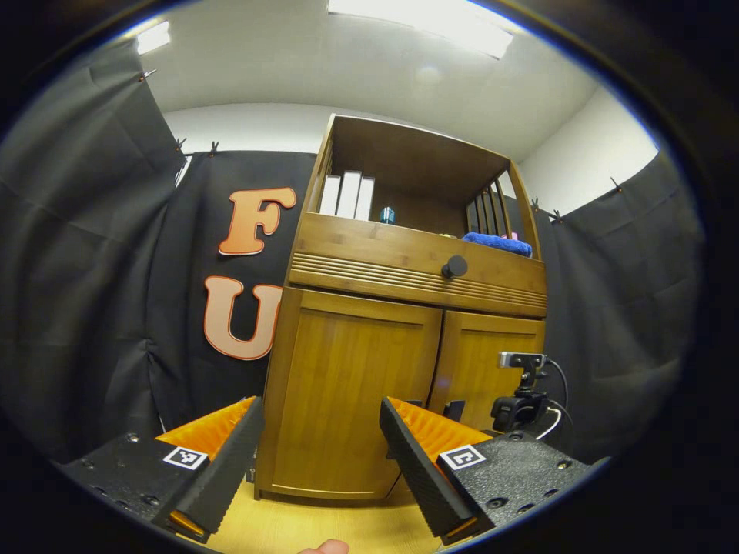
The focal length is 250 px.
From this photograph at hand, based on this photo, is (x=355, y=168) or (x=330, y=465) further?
(x=355, y=168)

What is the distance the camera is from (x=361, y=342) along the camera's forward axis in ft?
1.201

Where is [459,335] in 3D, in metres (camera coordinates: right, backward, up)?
(0.158, -0.393, -0.110)

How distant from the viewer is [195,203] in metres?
0.712

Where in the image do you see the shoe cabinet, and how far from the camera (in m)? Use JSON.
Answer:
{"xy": [373, 385], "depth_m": 0.358}

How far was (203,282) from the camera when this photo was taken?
0.661m

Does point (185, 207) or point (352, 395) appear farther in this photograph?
point (185, 207)

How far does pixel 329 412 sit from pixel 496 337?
0.329 meters

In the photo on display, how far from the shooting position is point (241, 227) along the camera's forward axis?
0.723 m

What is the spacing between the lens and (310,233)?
0.389 metres

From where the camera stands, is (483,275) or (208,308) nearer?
(483,275)

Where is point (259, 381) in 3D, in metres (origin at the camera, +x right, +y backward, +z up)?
(-0.322, -0.629, -0.363)

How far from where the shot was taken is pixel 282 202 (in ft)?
2.515

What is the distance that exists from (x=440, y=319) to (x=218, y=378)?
69.1 cm

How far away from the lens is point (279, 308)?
352 millimetres

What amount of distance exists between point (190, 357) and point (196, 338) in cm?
8.1

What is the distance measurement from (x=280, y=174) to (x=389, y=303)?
2.442 feet

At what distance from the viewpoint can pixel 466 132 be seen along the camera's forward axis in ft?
5.537
